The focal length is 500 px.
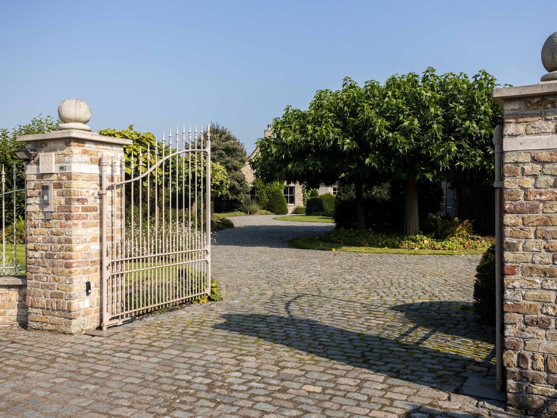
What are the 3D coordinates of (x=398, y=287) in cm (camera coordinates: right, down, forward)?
(223, 146, 933)

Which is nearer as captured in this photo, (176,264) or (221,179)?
(176,264)

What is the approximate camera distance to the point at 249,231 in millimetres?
23306

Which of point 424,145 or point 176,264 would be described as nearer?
point 176,264

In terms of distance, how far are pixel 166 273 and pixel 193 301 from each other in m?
0.77

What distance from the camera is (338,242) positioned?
56.1ft

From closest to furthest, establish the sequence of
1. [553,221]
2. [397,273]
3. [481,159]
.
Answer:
[553,221] < [397,273] < [481,159]

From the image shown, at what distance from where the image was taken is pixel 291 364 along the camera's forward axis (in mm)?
5030

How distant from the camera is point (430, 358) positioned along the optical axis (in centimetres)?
522

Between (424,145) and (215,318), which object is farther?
(424,145)

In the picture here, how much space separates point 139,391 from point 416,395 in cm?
235

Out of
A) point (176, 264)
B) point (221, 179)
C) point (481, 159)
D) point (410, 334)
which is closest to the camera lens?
point (410, 334)

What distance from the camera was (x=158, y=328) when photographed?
6.50 metres

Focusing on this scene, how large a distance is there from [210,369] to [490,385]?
8.43 ft

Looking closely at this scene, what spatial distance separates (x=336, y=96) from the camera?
1599cm

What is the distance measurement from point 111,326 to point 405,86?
11398mm

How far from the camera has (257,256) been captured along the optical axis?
14.5 m

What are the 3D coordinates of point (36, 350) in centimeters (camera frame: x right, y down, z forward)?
(-267, 156, 559)

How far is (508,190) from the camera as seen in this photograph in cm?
389

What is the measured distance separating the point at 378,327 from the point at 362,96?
32.7ft

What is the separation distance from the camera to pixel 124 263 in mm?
6753

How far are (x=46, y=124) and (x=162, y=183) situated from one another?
12.8m

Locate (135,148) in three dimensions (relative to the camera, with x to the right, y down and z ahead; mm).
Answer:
(-3837, -1632, 13564)
